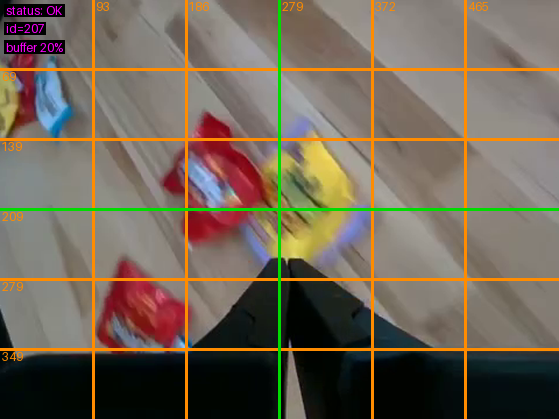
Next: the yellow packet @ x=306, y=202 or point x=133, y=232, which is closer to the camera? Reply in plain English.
Looks like the yellow packet @ x=306, y=202.
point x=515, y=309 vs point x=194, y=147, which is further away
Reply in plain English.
Looks like point x=194, y=147.
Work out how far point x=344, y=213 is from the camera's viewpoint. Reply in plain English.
It's about 21.1 cm away.
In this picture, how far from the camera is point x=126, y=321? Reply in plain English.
It's about 27.5 cm away.
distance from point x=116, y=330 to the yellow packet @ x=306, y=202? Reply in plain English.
It comes to 18.2 cm.
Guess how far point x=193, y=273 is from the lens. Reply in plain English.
The camera is 26.4 cm from point x=193, y=273.
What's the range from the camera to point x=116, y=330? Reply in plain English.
Around 28.2 cm.
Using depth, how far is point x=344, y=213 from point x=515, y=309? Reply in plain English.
9.1 cm or so.
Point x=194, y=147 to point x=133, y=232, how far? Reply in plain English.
Approximately 9.4 cm.
